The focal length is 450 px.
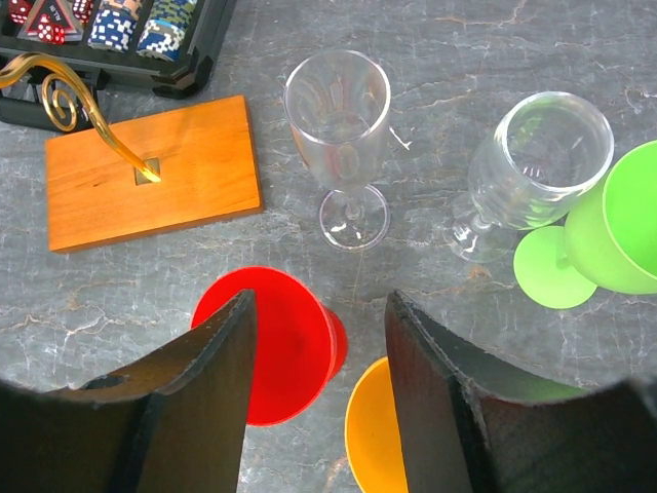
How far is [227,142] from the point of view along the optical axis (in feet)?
1.412

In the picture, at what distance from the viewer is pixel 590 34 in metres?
0.444

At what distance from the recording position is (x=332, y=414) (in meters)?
0.386

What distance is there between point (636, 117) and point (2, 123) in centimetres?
65.6

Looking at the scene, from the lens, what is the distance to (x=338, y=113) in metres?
0.252

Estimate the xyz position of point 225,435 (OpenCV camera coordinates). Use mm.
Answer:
(-23, 42, 99)

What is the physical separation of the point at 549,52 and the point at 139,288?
468 mm

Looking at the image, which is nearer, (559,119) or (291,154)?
(559,119)

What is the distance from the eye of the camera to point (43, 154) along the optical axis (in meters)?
0.469

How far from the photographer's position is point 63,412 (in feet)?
0.140

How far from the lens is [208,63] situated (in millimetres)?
454

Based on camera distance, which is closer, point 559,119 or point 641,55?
point 559,119

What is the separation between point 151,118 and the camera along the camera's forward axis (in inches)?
17.42

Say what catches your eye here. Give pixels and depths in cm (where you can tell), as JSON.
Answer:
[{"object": "clear round wine glass", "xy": [549, 154]}, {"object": "yellow-orange plastic goblet", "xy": [373, 431]}, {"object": "red plastic goblet", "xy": [298, 344], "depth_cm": 24.8}, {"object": "clear tall flute", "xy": [339, 103]}]

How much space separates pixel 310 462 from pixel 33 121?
0.440m

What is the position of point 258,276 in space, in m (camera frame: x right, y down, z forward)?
(-0.040, 0.017, 0.252)

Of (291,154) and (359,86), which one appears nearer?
(359,86)

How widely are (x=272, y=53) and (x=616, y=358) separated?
43.8cm
